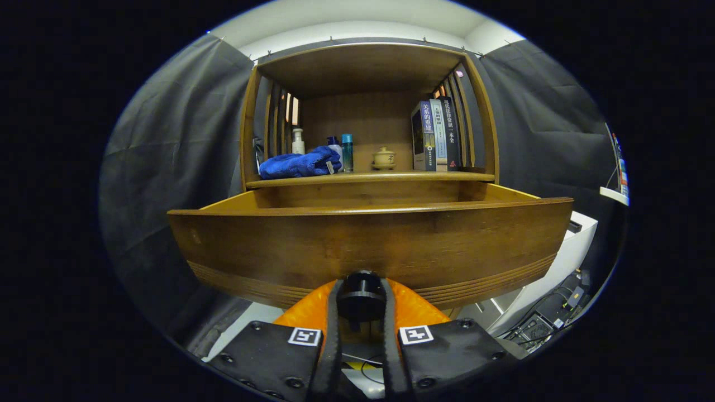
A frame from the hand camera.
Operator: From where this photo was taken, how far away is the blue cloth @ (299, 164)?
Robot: The camera is separated from the blue cloth @ (299, 164) by 38.4 cm.
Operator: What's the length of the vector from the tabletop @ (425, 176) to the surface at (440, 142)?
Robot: The real-world distance between the tabletop @ (425, 176) and the surface at (440, 142) is approximately 23.2 cm.
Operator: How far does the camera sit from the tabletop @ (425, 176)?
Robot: From the viewpoint of this photo, the tabletop @ (425, 176) is 33.3 cm away.
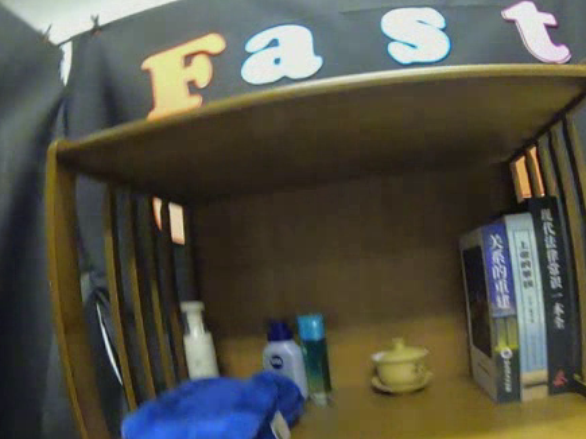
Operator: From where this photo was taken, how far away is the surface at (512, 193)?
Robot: The camera is separated from the surface at (512, 193) by 68.0 cm.
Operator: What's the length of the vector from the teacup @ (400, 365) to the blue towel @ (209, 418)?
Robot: The real-world distance between the teacup @ (400, 365) and the blue towel @ (209, 418) is approximately 29.5 cm.
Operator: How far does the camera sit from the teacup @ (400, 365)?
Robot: From the viewpoint of this photo, the teacup @ (400, 365) is 58.1 cm away.
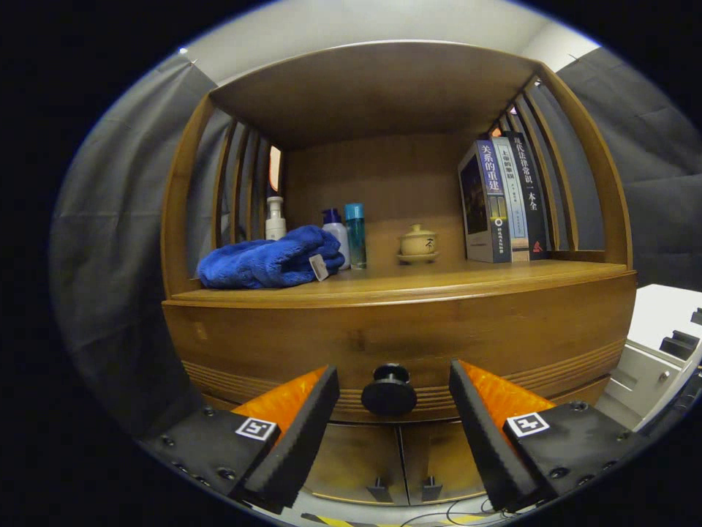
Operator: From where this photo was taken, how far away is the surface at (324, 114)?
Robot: The camera is separated from the surface at (324, 114) by 42.9 cm.
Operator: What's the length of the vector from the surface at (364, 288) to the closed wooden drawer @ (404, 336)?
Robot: The real-world distance between the surface at (364, 288) and the closed wooden drawer @ (404, 336) is approximately 6.5 cm.
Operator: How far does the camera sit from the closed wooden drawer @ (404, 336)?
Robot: From the viewpoint of this photo, the closed wooden drawer @ (404, 336) is 19.1 cm away.
